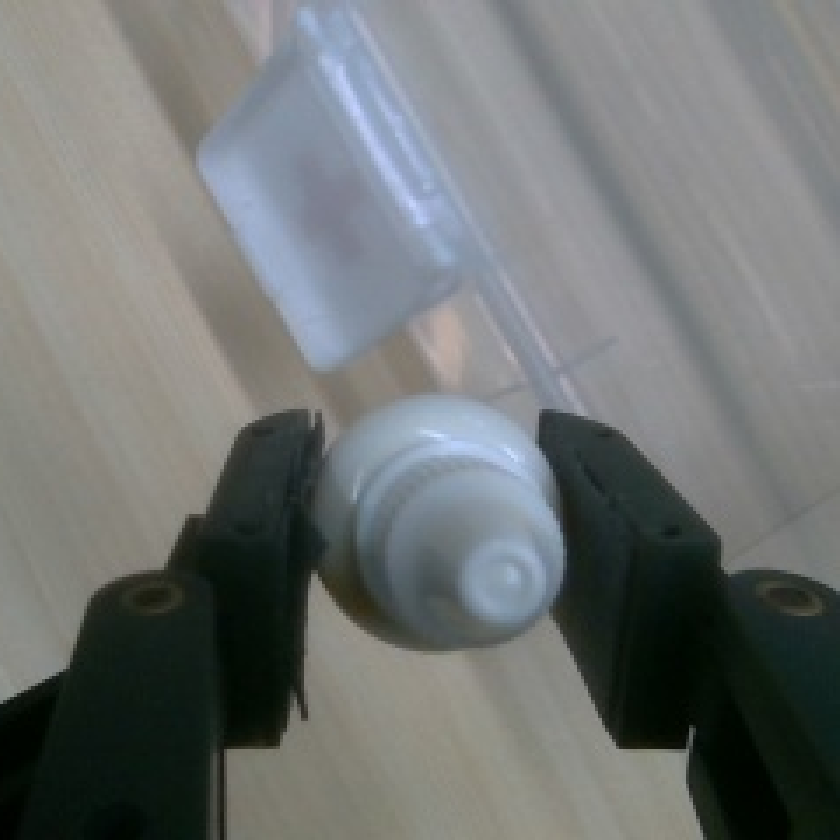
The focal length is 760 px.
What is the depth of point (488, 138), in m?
0.263
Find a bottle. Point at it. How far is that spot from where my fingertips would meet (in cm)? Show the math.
Where the fingertips would meet: at (412, 463), depth: about 11.2 cm
Bottle: at (432, 498), depth: about 7.9 cm
Ahead = object depth - fingertip depth = 7.9 - 11.2 = -3.3 cm
Right of the fingertips: about -0.1 cm
Down from the fingertips: about 0.2 cm
Straight-line distance = sqrt(ahead^2 + right^2 + down^2) = sqrt((-3.3)^2 + (-0.1)^2 + 0.2^2) = 3.3 cm
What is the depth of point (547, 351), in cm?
26.1
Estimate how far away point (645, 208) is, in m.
0.268
